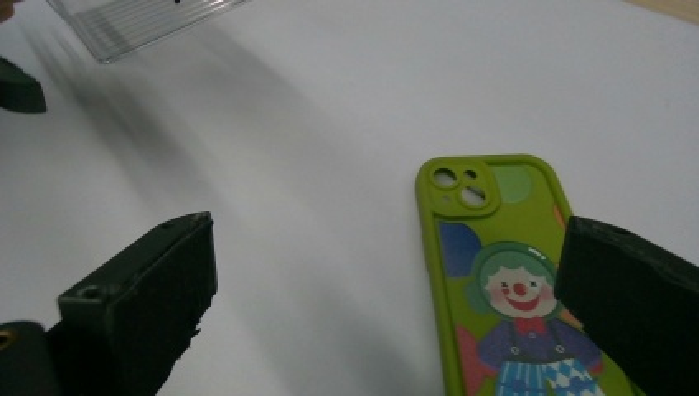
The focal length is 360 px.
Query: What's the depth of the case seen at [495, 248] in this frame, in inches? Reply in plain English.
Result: The estimated depth of the case seen at [495, 248] from the camera is 6.7 in.
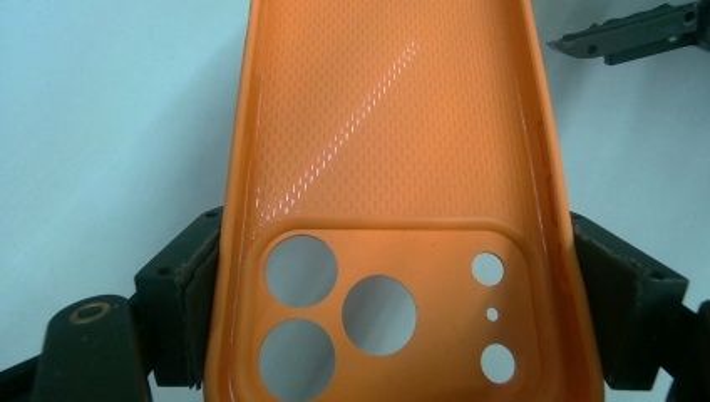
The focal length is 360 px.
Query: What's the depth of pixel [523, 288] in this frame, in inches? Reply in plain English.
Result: The estimated depth of pixel [523, 288] from the camera is 3.0 in.
